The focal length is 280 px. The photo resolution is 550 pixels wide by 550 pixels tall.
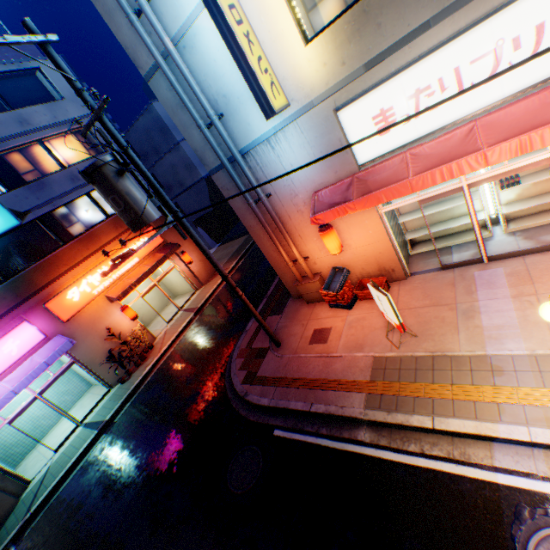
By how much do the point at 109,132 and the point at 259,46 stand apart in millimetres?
3987

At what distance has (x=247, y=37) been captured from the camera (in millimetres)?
5922

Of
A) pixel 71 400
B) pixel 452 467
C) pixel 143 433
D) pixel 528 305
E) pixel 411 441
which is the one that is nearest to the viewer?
pixel 452 467

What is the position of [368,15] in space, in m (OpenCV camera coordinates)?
(1.80, -5.00, 5.30)

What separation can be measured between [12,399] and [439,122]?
1666 cm

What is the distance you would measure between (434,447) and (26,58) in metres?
22.5

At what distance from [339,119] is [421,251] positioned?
5.23 m

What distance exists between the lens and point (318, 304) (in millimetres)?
10203

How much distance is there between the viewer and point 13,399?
10.6 meters

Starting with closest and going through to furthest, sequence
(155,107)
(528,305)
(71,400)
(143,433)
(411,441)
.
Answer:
(411,441) → (528,305) → (143,433) → (71,400) → (155,107)

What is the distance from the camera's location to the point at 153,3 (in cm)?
660

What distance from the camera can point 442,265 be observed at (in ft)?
26.8

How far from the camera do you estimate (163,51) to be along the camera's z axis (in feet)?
23.7

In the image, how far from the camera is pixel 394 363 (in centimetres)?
664

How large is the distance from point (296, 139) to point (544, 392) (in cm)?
737

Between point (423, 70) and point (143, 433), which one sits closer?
point (423, 70)

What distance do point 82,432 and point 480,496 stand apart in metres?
14.7

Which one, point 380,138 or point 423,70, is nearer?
point 423,70

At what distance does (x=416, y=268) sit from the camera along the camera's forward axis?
29.1 feet

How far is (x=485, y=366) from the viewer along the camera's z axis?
5.49 meters

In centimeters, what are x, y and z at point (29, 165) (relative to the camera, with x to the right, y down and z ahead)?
(-1202, -537, 1347)

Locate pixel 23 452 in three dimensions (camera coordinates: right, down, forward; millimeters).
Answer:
(-12176, 8596, 13320)

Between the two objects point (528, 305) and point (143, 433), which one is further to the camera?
point (143, 433)
